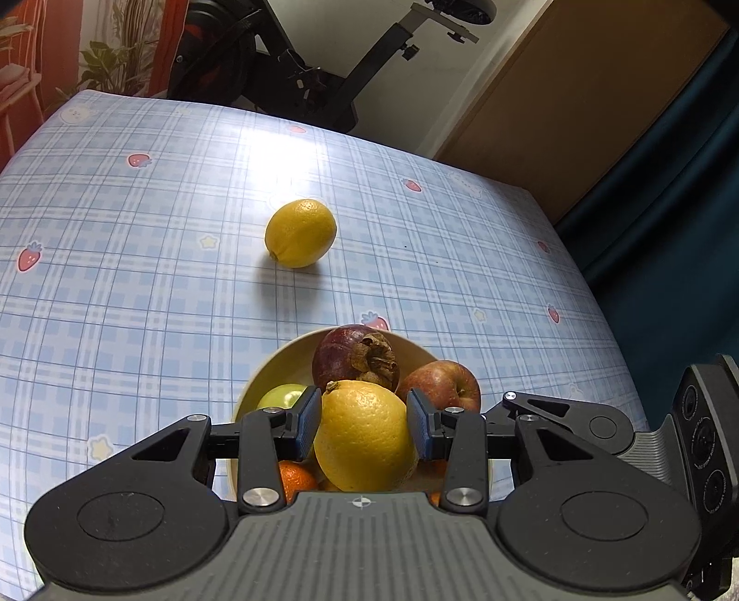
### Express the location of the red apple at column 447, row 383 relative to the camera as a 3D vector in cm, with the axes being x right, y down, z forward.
(4.7, 4.6, 20.8)

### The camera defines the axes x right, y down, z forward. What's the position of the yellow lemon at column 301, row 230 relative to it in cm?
(-5.3, -6.0, 25.7)

